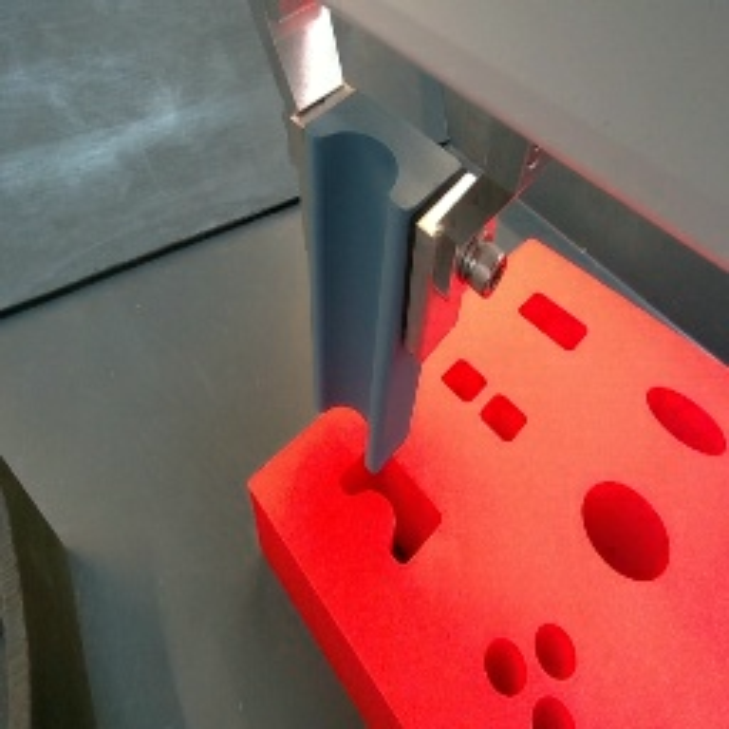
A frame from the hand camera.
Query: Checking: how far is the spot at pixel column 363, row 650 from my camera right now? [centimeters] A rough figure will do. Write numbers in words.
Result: sixteen centimetres
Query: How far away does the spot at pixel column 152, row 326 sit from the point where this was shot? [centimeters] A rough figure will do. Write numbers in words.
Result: thirty-two centimetres
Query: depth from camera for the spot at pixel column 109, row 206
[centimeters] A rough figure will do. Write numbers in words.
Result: thirty-five centimetres
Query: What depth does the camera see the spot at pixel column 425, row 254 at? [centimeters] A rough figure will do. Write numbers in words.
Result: eleven centimetres
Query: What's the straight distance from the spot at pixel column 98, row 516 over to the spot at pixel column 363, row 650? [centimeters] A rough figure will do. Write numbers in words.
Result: sixteen centimetres
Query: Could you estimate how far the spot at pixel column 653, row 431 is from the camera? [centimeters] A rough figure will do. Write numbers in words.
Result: twenty-two centimetres
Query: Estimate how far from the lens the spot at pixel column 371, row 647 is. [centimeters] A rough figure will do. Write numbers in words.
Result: sixteen centimetres
